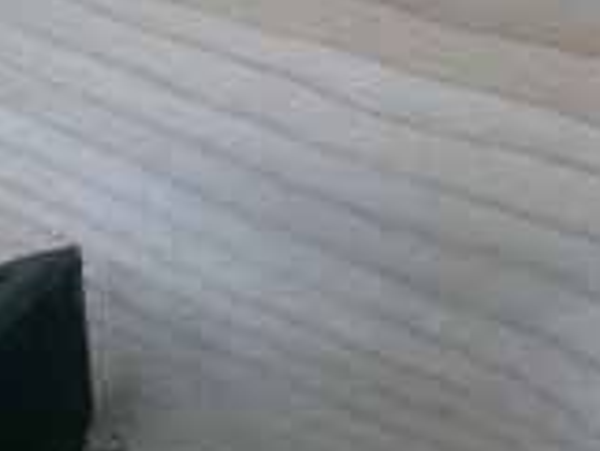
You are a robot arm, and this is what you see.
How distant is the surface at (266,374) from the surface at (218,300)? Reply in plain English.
13 millimeters or so.
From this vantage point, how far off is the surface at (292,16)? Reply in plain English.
It's about 135 millimeters away.
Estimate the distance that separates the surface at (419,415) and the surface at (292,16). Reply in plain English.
That's roughly 69 millimeters.
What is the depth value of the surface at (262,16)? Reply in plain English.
Somewhere near 135 millimeters.
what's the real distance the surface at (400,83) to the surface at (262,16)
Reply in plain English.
~26 millimeters
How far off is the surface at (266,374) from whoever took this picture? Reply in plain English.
The depth is 105 millimeters.
